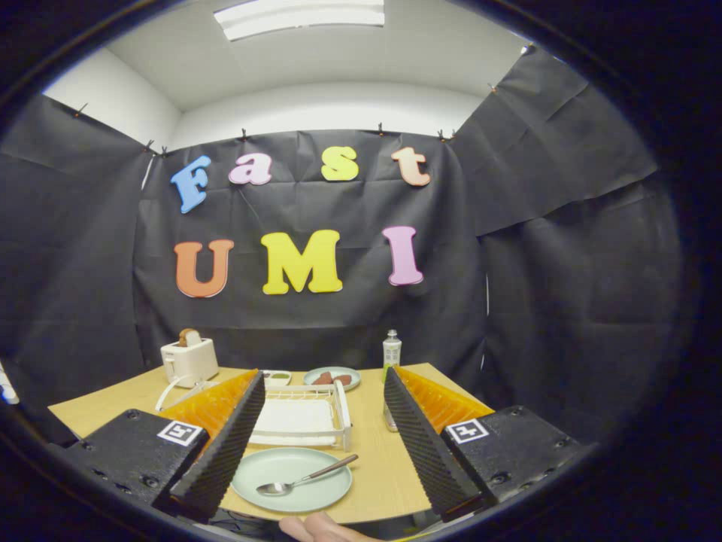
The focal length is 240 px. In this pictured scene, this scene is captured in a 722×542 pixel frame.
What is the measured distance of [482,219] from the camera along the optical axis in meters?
1.08

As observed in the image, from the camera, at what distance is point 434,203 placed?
113.5 centimetres

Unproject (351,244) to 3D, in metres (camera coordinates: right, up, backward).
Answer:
(-0.040, 0.137, -1.082)

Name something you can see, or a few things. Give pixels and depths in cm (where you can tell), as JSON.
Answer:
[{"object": "pale green plate", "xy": [290, 474]}, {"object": "wooden table", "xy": [390, 467]}, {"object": "small dish", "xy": [277, 376], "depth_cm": 75.7}, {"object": "white dish rack", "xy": [305, 415], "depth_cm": 47.8}, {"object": "clear bottle", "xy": [392, 350]}, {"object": "white toaster", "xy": [189, 360], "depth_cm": 55.9}]

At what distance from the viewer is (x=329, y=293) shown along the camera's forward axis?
103.6cm

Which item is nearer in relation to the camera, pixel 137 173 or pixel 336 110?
pixel 137 173

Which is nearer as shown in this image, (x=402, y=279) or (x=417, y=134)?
(x=402, y=279)

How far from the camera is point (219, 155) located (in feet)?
3.35

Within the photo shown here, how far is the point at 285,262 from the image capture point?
1.03 meters

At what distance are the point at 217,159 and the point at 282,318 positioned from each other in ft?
3.41

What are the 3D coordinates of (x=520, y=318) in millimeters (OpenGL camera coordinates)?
(680, -214, -836)

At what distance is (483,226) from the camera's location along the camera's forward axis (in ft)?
3.55

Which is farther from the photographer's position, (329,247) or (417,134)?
(417,134)

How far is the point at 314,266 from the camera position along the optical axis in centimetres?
104.5

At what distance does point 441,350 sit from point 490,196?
0.86 metres

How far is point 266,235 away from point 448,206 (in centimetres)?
91.4

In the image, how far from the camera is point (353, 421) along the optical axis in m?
0.49

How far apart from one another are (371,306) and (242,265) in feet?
2.00
